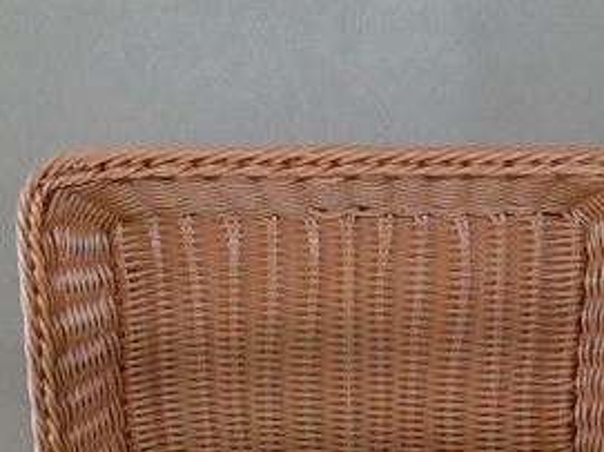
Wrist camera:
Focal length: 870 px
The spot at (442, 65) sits 497 mm from the camera.
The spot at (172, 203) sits 485 mm from the camera.
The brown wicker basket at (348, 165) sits 442 mm from the camera.
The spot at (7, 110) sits 506 mm from the camera.
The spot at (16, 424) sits 520 mm from the camera.
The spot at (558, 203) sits 482 mm from the camera.
